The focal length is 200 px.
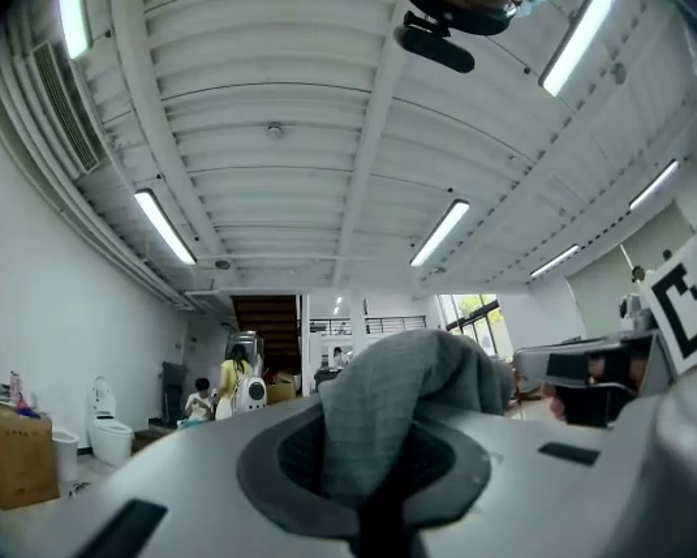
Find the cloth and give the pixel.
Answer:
(399, 389)

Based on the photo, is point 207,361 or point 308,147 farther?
point 207,361

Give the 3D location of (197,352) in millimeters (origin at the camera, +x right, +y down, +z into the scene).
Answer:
(-3372, 1579, 3583)

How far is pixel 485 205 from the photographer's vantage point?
2.154m

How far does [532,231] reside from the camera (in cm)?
258.3

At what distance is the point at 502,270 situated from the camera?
3805mm

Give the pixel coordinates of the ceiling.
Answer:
[282,103]

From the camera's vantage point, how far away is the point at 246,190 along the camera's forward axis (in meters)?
1.832

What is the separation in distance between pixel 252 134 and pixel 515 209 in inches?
114.44

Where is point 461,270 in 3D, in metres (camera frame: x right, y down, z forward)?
(2.328, -0.198, 3.686)

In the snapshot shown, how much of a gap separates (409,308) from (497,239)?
171.83 inches

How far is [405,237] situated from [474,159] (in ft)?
4.444

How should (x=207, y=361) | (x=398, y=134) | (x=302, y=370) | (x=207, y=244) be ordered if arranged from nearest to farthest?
(x=398, y=134) → (x=207, y=244) → (x=302, y=370) → (x=207, y=361)

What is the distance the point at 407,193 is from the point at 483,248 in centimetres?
203.4

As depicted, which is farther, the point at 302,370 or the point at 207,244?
the point at 302,370

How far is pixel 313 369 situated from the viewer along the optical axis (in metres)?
3.990

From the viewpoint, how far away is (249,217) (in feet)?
7.028

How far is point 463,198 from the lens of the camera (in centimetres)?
208.3

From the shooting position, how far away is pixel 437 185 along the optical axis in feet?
6.363
